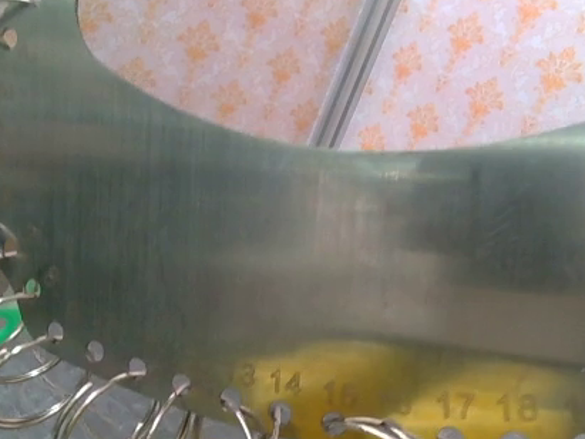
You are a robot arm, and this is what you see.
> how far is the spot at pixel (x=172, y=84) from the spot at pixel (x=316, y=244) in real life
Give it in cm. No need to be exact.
about 67cm
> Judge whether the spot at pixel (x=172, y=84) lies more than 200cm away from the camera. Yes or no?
no
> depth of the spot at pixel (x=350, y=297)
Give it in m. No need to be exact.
about 0.10m
